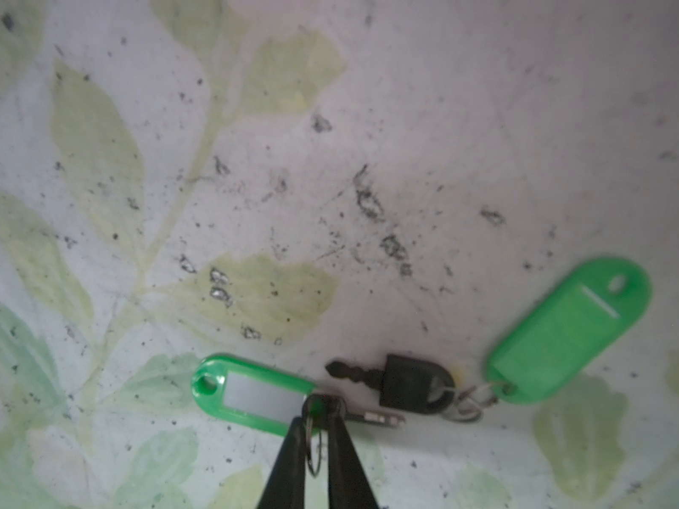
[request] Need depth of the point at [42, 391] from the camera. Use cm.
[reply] 9.9 cm
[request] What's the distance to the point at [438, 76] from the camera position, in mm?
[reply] 73 mm
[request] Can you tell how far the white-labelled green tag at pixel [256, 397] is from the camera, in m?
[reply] 0.097 m
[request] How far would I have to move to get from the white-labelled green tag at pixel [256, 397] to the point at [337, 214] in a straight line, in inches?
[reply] 2.6 in
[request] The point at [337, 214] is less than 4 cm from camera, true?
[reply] no
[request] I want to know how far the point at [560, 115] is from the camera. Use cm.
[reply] 7.5 cm
